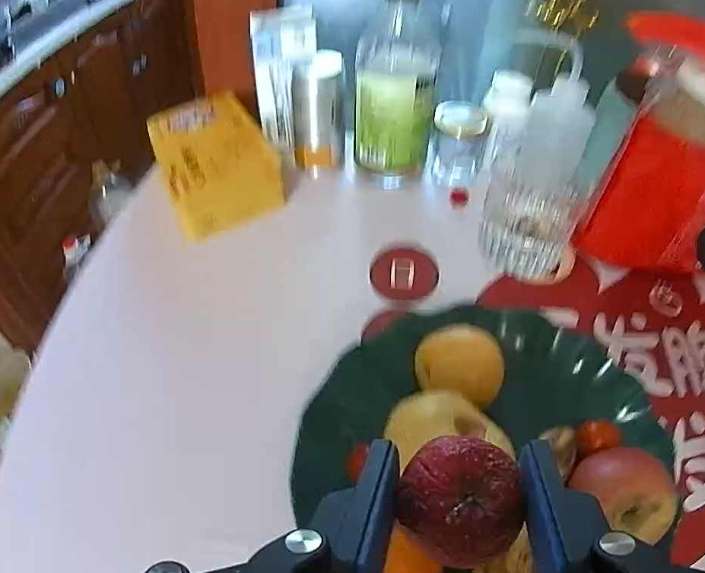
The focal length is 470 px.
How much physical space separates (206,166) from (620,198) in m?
0.356

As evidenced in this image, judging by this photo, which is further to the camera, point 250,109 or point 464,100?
point 250,109

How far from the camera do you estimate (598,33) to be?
39.4cm

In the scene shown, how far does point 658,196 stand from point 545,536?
1.081 feet

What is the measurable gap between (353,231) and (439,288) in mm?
96

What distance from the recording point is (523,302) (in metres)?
0.357

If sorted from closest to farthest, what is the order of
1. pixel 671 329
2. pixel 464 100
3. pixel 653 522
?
pixel 653 522 < pixel 671 329 < pixel 464 100

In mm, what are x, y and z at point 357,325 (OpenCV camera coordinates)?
(3, 29, 347)

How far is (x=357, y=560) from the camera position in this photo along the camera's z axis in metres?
0.073

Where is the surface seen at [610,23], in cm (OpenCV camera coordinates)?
(25.0, -28.9, 38.3)

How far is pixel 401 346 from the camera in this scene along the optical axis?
305mm

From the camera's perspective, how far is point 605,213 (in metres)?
0.346

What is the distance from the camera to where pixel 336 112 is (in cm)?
42.5

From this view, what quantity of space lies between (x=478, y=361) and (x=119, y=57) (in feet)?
5.296

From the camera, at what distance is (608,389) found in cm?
27.9

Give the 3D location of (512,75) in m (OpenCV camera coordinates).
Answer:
(0.158, -0.228, 0.440)

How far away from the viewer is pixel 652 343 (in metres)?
0.325

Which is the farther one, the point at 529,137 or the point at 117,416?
the point at 529,137

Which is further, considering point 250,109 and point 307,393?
point 250,109

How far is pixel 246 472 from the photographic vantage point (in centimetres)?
27.7

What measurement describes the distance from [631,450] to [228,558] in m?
0.247

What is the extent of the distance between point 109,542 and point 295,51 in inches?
17.73

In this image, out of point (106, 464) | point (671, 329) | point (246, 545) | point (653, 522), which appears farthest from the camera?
point (671, 329)
